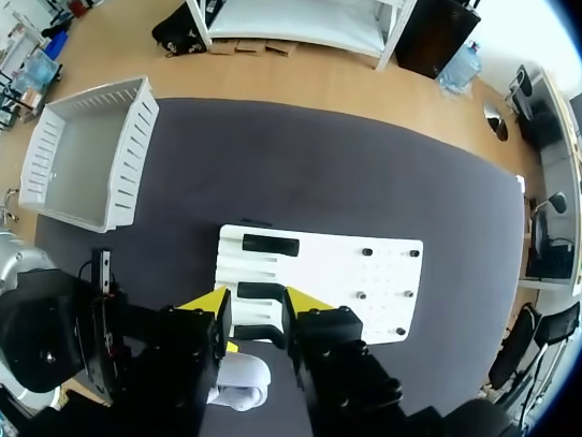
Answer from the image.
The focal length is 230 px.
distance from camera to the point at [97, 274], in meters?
0.104
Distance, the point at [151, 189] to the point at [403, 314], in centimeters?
42.9
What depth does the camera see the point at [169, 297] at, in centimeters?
28.6
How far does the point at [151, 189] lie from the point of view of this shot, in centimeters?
30.0
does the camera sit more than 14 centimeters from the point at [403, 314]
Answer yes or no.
Yes
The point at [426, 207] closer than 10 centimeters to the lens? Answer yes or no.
No
